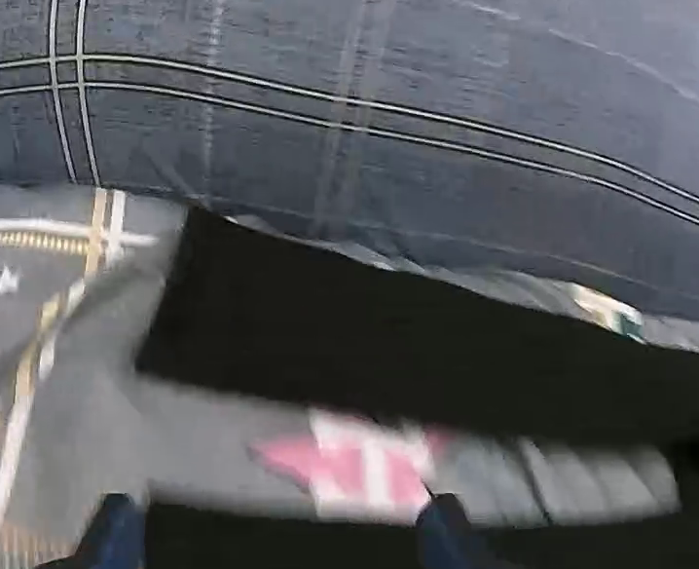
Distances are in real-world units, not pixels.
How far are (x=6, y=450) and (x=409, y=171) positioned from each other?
27.0cm

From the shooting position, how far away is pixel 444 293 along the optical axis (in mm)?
345

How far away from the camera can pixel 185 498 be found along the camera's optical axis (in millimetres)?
199

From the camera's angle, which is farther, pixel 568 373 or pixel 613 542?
pixel 568 373

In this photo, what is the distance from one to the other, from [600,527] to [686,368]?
0.157 metres

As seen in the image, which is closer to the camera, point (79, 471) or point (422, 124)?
point (79, 471)

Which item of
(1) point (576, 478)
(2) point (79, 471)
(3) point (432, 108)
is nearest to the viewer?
(2) point (79, 471)

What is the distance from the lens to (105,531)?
94mm

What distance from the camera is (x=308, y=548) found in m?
0.204

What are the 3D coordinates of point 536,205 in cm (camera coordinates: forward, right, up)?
(39.3, 12.8, 5.6)

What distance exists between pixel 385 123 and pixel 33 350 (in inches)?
8.85

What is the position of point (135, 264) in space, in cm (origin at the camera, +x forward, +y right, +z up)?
(28.5, -10.6, 1.1)

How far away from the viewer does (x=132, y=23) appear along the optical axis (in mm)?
276

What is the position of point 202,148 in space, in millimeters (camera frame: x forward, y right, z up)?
(327, -81, 78)

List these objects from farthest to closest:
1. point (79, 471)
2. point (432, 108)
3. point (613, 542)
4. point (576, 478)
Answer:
point (432, 108) > point (576, 478) > point (613, 542) > point (79, 471)

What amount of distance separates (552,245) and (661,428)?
160 millimetres

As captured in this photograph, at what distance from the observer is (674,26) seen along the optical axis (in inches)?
13.28

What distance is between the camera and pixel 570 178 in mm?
383

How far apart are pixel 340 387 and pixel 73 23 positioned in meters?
0.230

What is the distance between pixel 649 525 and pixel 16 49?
1.378 feet

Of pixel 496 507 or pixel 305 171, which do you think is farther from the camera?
pixel 305 171

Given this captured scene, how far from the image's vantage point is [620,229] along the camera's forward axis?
41.6 cm

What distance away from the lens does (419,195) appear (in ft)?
1.228
